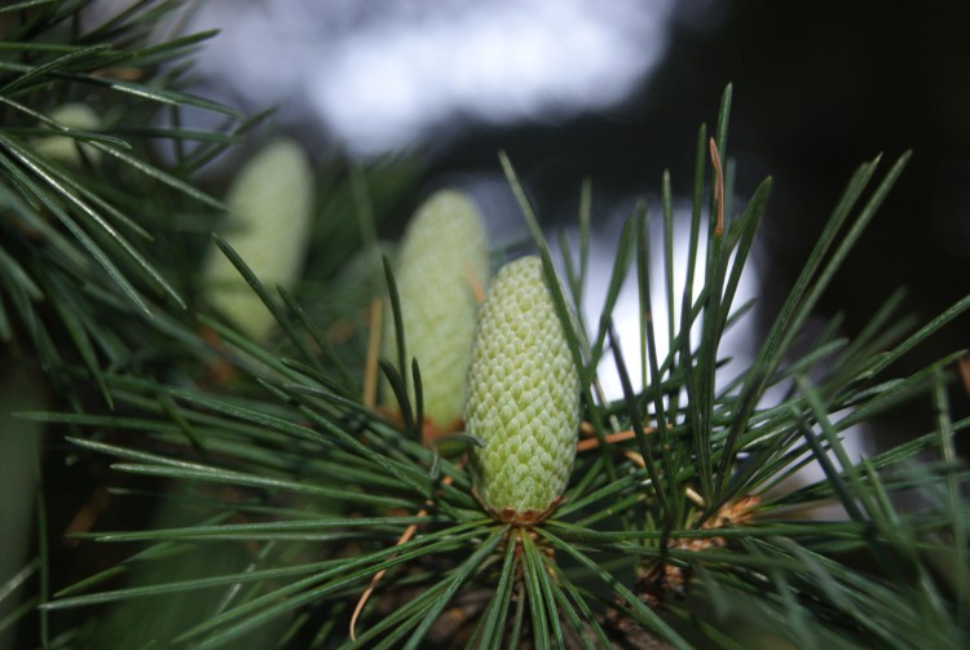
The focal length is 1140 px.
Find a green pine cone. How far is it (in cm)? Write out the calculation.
Location: (523, 397)
Edges: (520, 260), (523, 521)
Size in pixels = sqrt((523 - 520)^2 + (521 - 260)^2) = 261 px
Real size: about 4.1 cm
Depth = focal length * real size / size in pixels = 1140 * 4.1 / 261 = 17.9 cm
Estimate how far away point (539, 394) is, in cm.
17.7
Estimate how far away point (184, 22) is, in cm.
24.9
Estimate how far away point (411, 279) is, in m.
0.219
